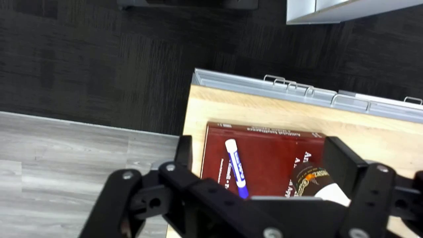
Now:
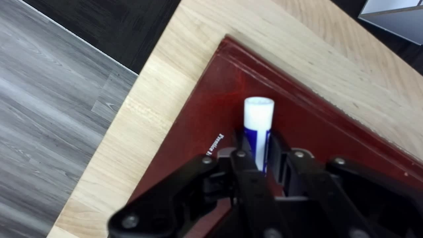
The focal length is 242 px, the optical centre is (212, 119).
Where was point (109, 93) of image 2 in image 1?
[133, 155]
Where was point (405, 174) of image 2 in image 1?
[296, 143]
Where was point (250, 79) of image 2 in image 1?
[223, 136]
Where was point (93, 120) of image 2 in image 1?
hidden
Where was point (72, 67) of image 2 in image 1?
[99, 148]
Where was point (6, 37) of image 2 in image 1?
[43, 148]
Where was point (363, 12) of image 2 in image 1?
[287, 19]
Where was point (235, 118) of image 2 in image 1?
[224, 151]
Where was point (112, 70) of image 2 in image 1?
[128, 138]
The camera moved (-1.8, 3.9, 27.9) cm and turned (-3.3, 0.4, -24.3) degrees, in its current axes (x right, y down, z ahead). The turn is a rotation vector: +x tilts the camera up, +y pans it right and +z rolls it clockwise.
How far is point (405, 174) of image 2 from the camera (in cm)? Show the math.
Match in image 1: (296, 143)
Lens distortion: small
Corrected for the turn = (296, 143) rotated by (3.3, -0.4, 24.3) degrees = (279, 161)
Parallax in x = 279 - 405 = -126 px
Pixels from centre = 279 - 212 = 67 px
Depth = (focal length × move right - pixels from centre × move ahead) / parallax = (242 × (-1.8) - 67 × 27.9) / (-126) = (-435.6 - 1869.3) / (-126) = -2304.9 / (-126) = 18.3 cm
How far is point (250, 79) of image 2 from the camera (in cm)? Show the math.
Match in image 1: (223, 136)
Lens distortion: small
Corrected for the turn = (223, 136) rotated by (3.3, -0.4, 24.3) degrees = (216, 125)
Parallax in y = 125 - 79 = 46 px
Pixels from centre = 125 - 119 = 6 px
Depth = (focal length × move down - pixels from centre × move ahead) / parallax = (242 × 3.9 - 6 × 27.9) / 46 = (943.8 - 167.4) / 46 = 776.4 / 46 = 16.9 cm
